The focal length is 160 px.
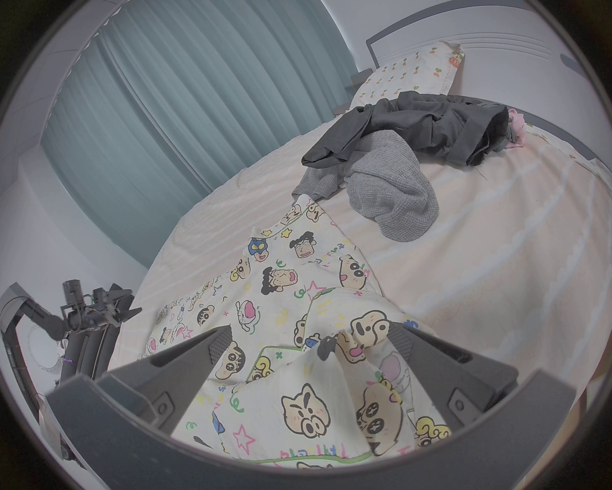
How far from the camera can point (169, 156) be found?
3.583ft

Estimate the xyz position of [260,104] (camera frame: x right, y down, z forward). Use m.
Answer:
(-0.363, -1.129, 1.043)

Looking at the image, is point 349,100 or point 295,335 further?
point 349,100

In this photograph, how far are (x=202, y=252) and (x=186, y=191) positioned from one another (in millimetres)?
1324

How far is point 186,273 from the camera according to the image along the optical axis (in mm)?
434

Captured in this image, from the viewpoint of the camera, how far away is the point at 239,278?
278 millimetres

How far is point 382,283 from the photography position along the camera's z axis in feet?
0.55

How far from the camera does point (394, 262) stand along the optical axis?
17.7 cm

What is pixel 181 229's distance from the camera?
36.75 inches

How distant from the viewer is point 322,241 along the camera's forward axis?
246mm

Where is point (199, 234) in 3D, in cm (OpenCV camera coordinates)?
(-43.6, -4.4, 60.7)

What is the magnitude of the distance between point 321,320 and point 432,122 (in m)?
0.33

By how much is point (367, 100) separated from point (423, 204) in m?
0.89

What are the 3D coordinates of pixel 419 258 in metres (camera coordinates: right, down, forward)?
(0.129, 0.015, 0.164)

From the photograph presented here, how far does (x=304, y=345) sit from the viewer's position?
15.3 centimetres

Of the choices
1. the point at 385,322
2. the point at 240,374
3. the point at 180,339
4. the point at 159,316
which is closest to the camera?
the point at 385,322

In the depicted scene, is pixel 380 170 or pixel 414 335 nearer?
pixel 414 335

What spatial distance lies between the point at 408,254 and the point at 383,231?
43 millimetres

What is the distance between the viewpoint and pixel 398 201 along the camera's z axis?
157 mm

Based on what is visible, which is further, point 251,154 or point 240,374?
point 251,154

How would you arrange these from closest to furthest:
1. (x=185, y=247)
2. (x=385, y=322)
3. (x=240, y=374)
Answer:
(x=385, y=322) < (x=240, y=374) < (x=185, y=247)

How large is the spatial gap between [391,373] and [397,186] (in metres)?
0.19

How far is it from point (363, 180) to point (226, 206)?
628 millimetres
